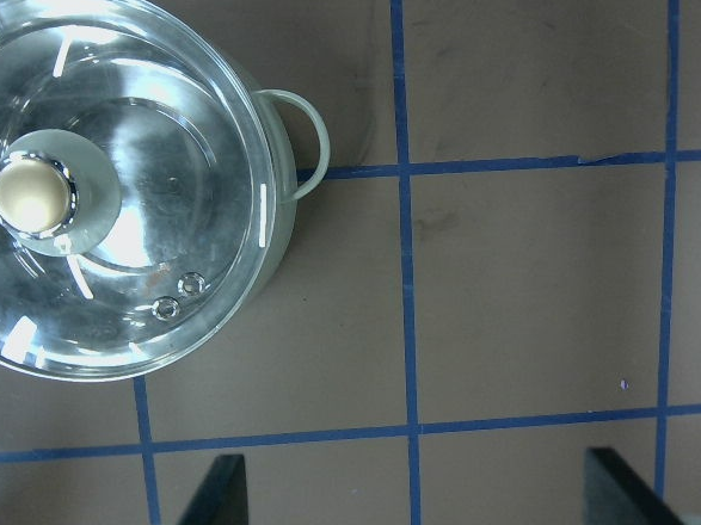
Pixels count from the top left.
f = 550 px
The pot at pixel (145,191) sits 308mm from the gripper's fingertips.
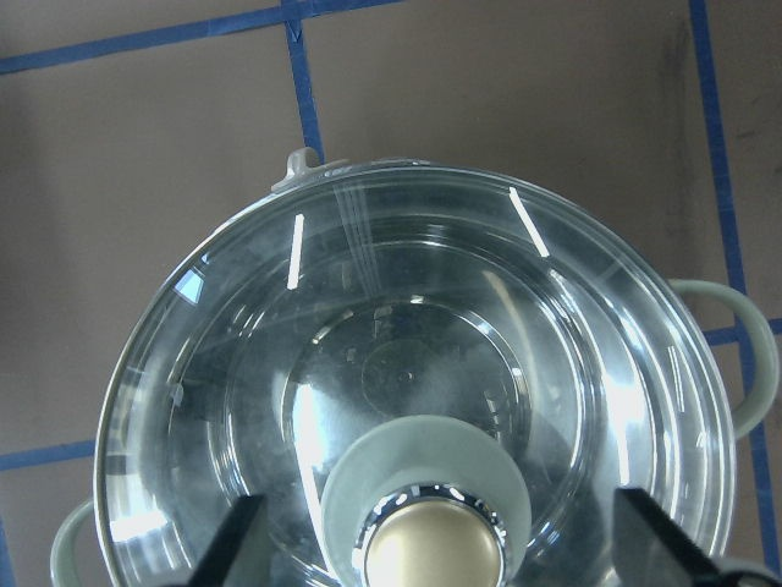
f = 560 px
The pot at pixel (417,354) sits 125mm from the gripper's fingertips.
